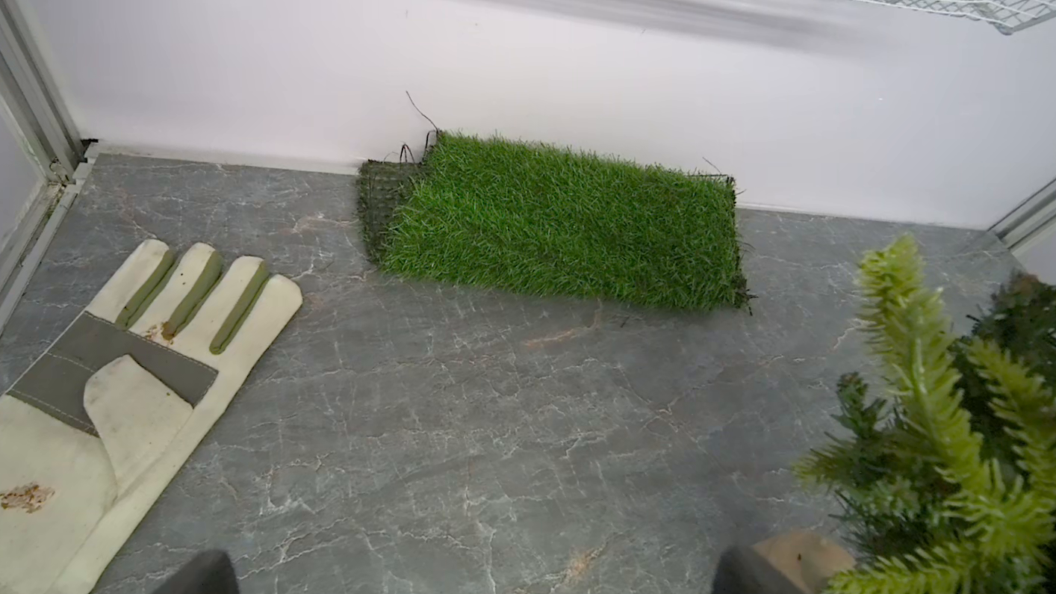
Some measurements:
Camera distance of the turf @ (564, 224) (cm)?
approximately 49cm

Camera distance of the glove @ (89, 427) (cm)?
approximately 34cm

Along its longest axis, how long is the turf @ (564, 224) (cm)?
approximately 38cm

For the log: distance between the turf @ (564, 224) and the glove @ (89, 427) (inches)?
approximately 16in

